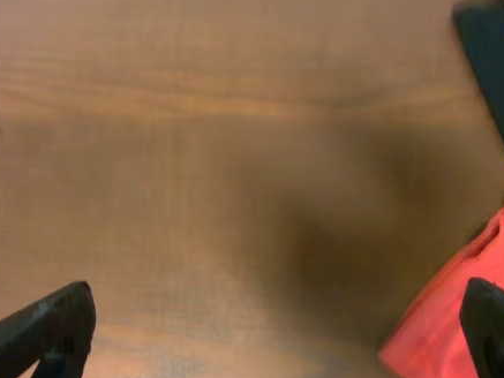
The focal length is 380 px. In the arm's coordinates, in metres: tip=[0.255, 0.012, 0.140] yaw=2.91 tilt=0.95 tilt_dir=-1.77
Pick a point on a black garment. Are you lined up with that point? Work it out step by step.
Black garment: pixel (499, 36)
Where the gripper would land if lowered straight down: (284, 354)
Offset right in the picture ≈ 0.195 m
Offset up in the picture ≈ 0.259 m
Picture right, in the arm's axes = (cos(yaw), sin(yaw)) = (cos(2.91), sin(2.91)) = (-0.973, 0.230)
Picture up, in the arm's axes = (-sin(yaw), cos(yaw)) = (-0.230, -0.973)
Move = offset right × picture right + offset up × picture up = 0.195 × (-0.973, 0.230) + 0.259 × (-0.230, -0.973) = (-0.249, -0.207) m
Target = tip + move = (0.255, 0.012) + (-0.249, -0.207) = (0.006, -0.195) m
Length of the move = √((-0.249)² + (-0.207)²) = 0.324 m
Lined up (within 0.02 m)? 0.324 ≥ 0.02, so no
